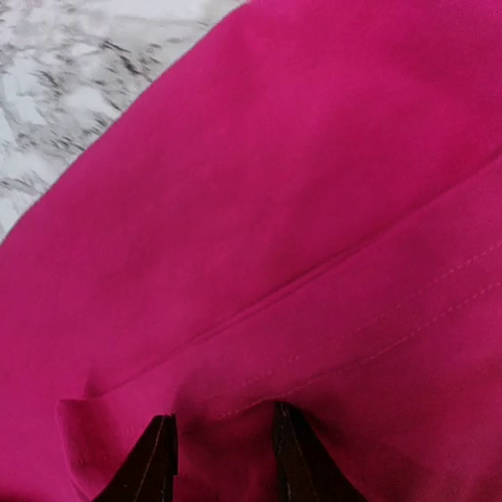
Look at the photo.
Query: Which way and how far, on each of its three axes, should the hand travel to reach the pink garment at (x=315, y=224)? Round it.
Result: 2 centimetres to the right, 5 centimetres up, 2 centimetres forward
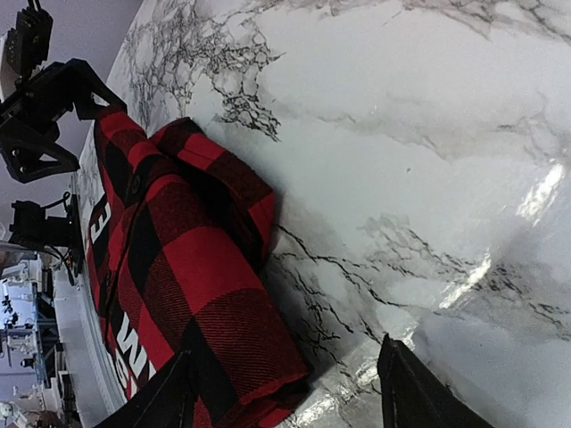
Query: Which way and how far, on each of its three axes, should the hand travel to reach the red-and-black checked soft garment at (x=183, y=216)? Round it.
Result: 5 centimetres to the left, 2 centimetres up, 7 centimetres forward
